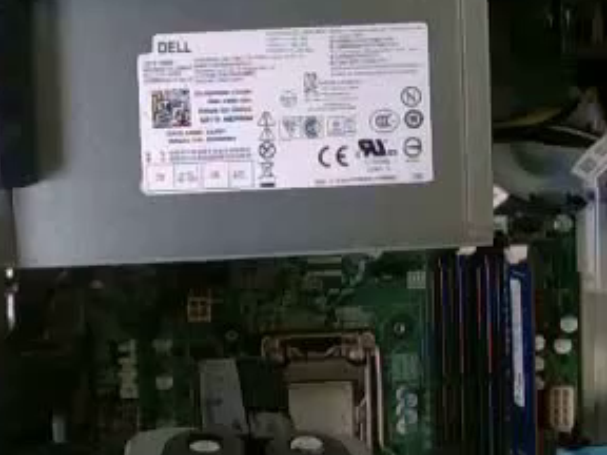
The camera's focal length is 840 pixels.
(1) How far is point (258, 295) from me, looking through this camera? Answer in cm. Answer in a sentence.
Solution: The distance from the camera to point (258, 295) is 37.4 centimetres.
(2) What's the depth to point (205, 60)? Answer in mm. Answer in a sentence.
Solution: The camera sees point (205, 60) at a depth of 218 millimetres.
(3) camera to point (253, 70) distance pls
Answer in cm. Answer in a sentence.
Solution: From the viewpoint of this photo, point (253, 70) is 22.0 centimetres away.
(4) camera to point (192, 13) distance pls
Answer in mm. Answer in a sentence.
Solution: In this image, the depth of point (192, 13) is roughly 215 millimetres.
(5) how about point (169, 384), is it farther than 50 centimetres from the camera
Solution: no
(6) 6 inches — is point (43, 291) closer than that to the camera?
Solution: no
